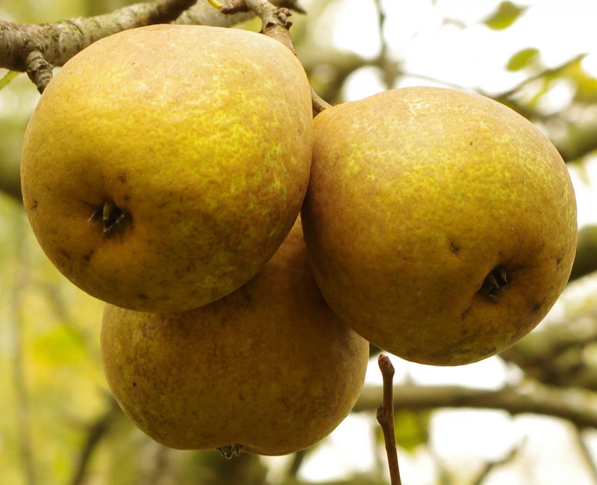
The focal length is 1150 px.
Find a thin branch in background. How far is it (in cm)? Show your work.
Pixel: (539, 76)
Edges: (485, 95), (586, 55)
Apparent size = sqrt((586 - 485)^2 + (95 - 55)^2) = 109 px
Real size: about 4.7 cm
Depth = focal length * real size / apparent size = 1150 * 4.7 / 109 = 49.6 cm
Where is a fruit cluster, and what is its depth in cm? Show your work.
Pixel: (239, 254)
Edges: (26, 200), (569, 267)
Apparent size = sqrt((569 - 26)^2 + (267 - 200)^2) = 547 px
Real size: about 13.5 cm
Depth = focal length * real size / apparent size = 1150 * 13.5 / 547 = 28.4 cm
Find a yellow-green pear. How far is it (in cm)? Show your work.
Pixel: (169, 163)
Edges: (55, 263), (291, 53)
Apparent size = sqrt((291 - 55)^2 + (263 - 53)^2) = 316 px
Real size: about 7.5 cm
Depth = focal length * real size / apparent size = 1150 * 7.5 / 316 = 27.3 cm
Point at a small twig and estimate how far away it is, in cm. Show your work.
Pixel: (38, 69)
Edges: (32, 50), (43, 91)
Apparent size = sqrt((43 - 32)^2 + (91 - 50)^2) = 42 px
Real size: about 1.2 cm
Depth = focal length * real size / apparent size = 1150 * 1.2 / 42 = 32.9 cm
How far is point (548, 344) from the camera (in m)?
0.555
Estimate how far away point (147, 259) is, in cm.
27.2
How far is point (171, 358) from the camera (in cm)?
31.5
